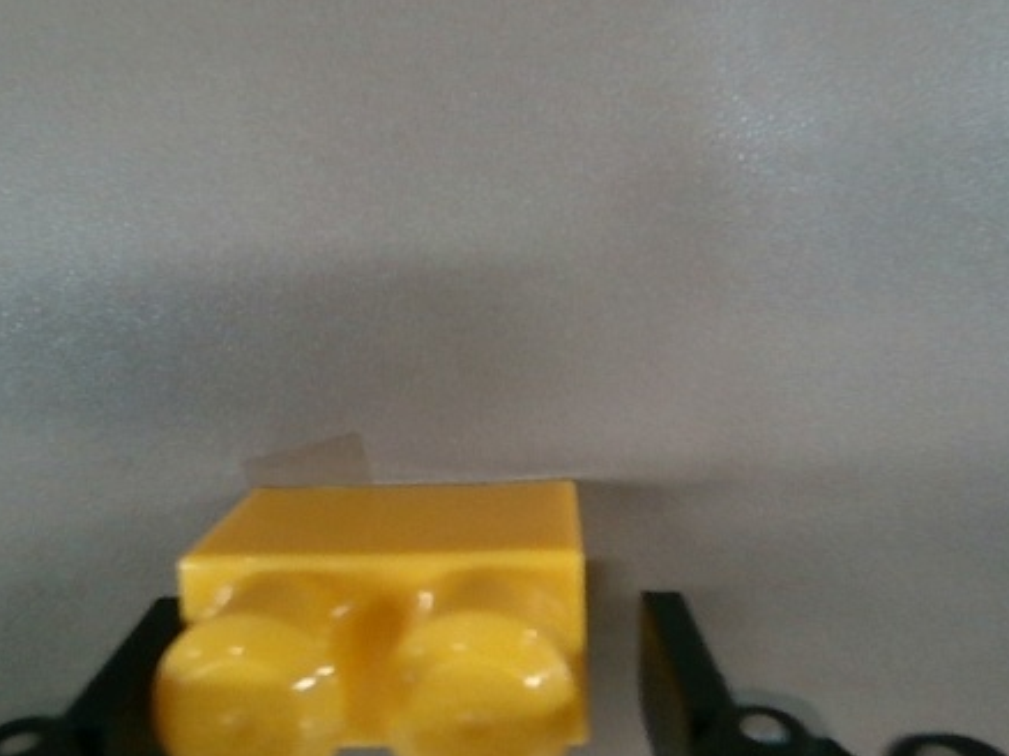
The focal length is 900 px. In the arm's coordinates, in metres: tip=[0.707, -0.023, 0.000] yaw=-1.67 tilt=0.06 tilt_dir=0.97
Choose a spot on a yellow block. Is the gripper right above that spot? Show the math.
Yellow block: pixel (404, 616)
Spot straight below the gripper: (423, 624)
Gap right in the image ≈ 0.001 m
Gap up in the image ≈ 0.013 m
Image right, in the arm's axes = (cos(yaw), sin(yaw)) = (cos(-1.67), sin(-1.67)) = (-0.099, -0.995)
Image up, in the arm's axes = (-sin(yaw), cos(yaw)) = (0.995, -0.099)
Move = gap right × image right + gap up × image up = 0.001 × (-0.099, -0.995) + 0.013 × (0.995, -0.099) = (0.013, -0.002) m
New position = tip + move = (0.707, -0.023) + (0.013, -0.002) = (0.720, -0.025) m
Distance to move = √(0.013² + (-0.002)²) = 0.013 m
Lined up (within 0.02 m)? 0.013 < 0.02, so yes
